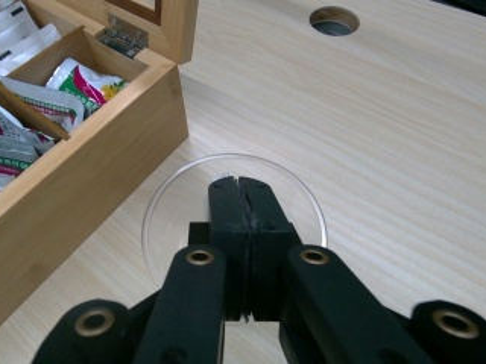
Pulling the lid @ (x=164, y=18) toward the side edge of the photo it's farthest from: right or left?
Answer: right
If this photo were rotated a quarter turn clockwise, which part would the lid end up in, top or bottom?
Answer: top
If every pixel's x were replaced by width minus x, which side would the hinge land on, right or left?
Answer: right
